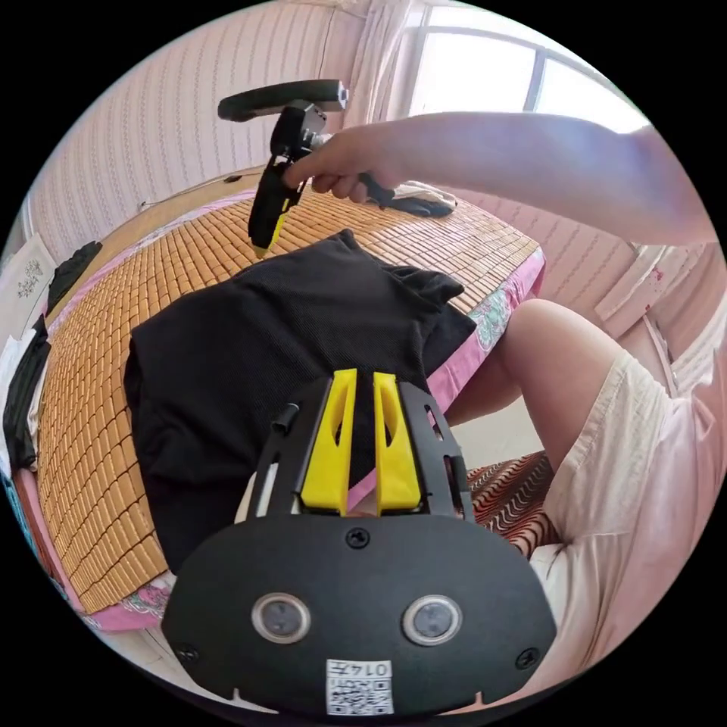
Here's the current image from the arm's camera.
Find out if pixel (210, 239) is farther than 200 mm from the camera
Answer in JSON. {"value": true}
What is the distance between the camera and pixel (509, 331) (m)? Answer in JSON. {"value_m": 0.408}
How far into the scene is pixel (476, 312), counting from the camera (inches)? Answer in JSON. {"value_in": 15.0}
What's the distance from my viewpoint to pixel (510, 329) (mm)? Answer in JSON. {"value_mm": 407}
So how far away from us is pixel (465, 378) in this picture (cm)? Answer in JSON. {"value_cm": 32.6}
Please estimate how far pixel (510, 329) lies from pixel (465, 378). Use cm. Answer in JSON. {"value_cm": 20.7}
